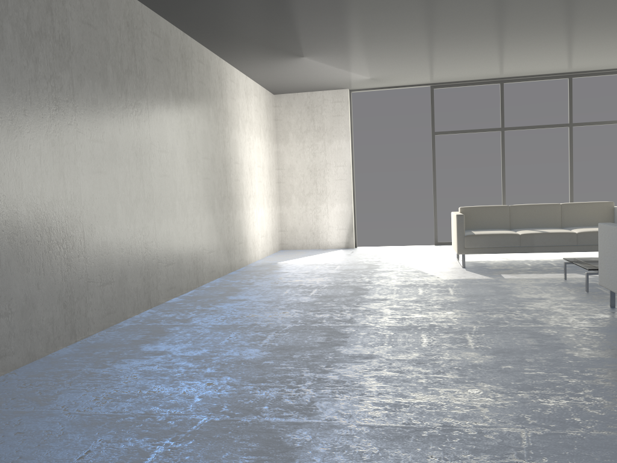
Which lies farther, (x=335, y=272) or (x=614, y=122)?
(x=614, y=122)

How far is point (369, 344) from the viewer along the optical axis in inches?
121

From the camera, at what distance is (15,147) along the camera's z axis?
294 cm

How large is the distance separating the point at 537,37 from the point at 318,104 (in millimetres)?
3480

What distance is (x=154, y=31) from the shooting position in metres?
4.59

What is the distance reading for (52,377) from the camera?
274 centimetres

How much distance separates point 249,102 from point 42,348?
4844 millimetres

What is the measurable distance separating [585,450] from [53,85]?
331cm

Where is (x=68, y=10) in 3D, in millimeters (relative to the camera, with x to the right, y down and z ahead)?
(-1540, -1417, 3428)

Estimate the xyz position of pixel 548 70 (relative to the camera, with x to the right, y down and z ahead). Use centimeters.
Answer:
(342, -230, 764)

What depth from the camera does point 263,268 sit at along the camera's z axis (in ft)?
21.5

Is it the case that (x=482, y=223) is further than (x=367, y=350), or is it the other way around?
(x=482, y=223)

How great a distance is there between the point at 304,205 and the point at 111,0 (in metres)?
5.03

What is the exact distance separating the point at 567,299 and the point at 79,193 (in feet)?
11.8

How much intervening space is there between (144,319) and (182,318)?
0.28 metres

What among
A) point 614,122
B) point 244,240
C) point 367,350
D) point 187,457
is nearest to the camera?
point 187,457

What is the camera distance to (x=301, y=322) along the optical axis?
368cm

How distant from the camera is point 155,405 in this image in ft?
7.54

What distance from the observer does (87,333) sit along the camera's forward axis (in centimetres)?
352

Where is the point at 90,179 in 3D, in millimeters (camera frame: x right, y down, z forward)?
(-1474, -352, 3606)

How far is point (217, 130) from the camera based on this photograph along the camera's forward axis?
236 inches

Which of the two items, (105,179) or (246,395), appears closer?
(246,395)

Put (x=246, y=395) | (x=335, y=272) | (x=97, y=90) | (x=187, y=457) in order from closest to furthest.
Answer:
(x=187, y=457)
(x=246, y=395)
(x=97, y=90)
(x=335, y=272)
